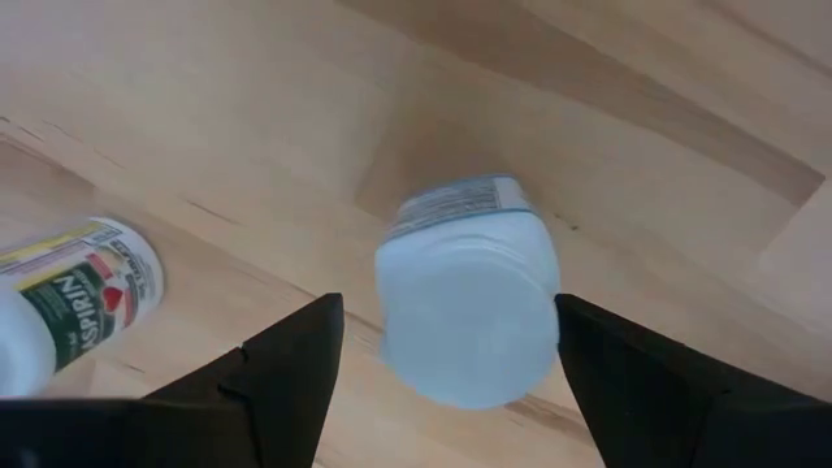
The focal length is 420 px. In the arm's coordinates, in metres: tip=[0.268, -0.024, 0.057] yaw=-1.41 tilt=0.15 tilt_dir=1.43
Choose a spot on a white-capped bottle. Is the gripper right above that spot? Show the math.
White-capped bottle: at (471, 302)
Spot straight below the gripper: (453, 309)
Error right in the picture ~ 0.004 m
Error up in the picture ~ 0.010 m
Picture right, in the arm's axes = (cos(yaw), sin(yaw)) = (cos(-1.41), sin(-1.41)) = (0.160, -0.987)
Picture up, in the arm's axes = (-sin(yaw), cos(yaw)) = (0.987, 0.160)
Move = error right * picture right + error up * picture up = 0.004 * (0.160, -0.987) + 0.010 * (0.987, 0.160) = (0.011, -0.002) m
Target = tip + move = (0.268, -0.024) + (0.011, -0.002) = (0.279, -0.026) m
Length of the move = sqrt(0.011**2 + (-0.002)**2) = 0.011 m
Lined up (within 0.02 m)? 0.011 < 0.02, so yes
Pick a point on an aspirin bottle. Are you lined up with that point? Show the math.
Aspirin bottle: at (72, 312)
Spot straight below the gripper: (453, 309)
Error right in the picture ~ -0.135 m
Error up in the picture ~ -0.020 m
Picture right, in the arm's axes = (cos(yaw), sin(yaw)) = (cos(-1.41), sin(-1.41)) = (0.160, -0.987)
Picture up, in the arm's axes = (-sin(yaw), cos(yaw)) = (0.987, 0.160)
Move = error right * picture right + error up * picture up = -0.135 * (0.160, -0.987) + (-0.020) * (0.987, 0.160) = (-0.041, 0.130) m
Target = tip + move = (0.268, -0.024) + (-0.041, 0.130) = (0.227, 0.106) m
Length of the move = sqrt((-0.041)**2 + 0.130**2) = 0.136 m
Lined up (within 0.02 m)? 0.136 >= 0.02, so no
